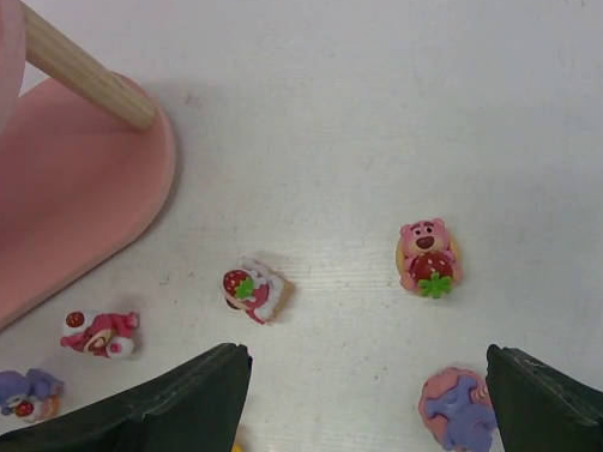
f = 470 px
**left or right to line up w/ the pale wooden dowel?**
Left.

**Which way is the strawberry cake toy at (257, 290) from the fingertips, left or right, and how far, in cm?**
Left 8.3 centimetres.

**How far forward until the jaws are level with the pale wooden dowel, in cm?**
23.0 centimetres.

